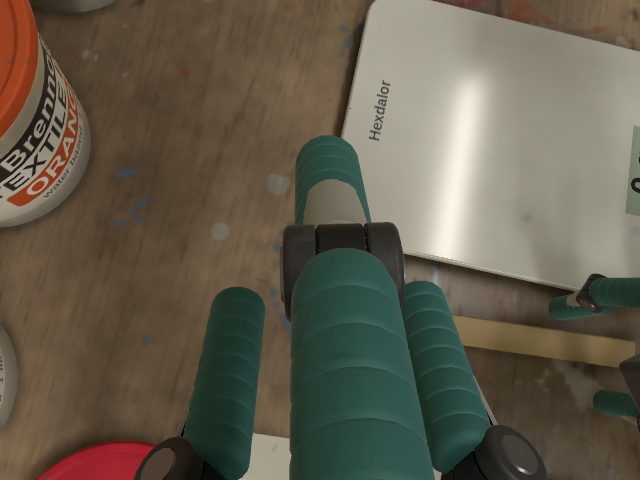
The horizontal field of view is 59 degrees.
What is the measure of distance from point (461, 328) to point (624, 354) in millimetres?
105

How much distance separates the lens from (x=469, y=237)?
13.44 inches

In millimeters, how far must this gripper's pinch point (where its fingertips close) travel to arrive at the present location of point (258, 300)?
22

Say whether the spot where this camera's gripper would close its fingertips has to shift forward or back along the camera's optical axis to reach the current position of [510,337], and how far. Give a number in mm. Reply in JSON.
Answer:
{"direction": "forward", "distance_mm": 216}

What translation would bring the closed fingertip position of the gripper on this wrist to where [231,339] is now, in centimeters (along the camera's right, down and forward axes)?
(-2.2, 1.1, -0.3)

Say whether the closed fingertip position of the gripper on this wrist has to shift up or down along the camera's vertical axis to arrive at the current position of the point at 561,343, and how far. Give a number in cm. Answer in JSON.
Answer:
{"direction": "down", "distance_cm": 5.2}

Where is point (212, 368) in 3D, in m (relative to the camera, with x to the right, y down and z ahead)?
(-0.023, 0.028, 0.121)

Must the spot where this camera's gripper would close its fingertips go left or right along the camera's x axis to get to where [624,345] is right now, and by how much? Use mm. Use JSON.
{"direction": "right", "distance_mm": 188}

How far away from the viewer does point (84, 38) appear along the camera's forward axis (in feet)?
1.187

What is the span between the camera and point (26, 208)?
0.313 metres

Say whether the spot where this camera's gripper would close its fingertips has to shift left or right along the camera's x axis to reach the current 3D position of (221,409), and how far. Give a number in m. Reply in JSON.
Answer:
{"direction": "left", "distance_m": 0.022}

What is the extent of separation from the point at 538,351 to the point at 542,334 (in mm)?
11

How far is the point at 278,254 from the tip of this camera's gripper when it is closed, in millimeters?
218

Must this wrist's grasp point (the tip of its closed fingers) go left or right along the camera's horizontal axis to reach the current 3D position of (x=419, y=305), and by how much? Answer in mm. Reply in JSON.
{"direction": "right", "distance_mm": 22}

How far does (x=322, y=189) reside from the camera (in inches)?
3.87

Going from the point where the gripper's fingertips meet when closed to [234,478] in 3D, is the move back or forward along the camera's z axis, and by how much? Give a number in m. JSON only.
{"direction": "back", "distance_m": 0.020}

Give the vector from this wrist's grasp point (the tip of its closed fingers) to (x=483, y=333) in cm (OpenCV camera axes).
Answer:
(9.8, 4.6, 21.5)

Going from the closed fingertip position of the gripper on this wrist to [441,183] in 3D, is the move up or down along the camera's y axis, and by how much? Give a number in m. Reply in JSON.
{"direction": "up", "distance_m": 0.046}

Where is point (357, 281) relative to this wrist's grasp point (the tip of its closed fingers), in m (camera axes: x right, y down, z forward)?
(0.002, -0.007, -0.064)
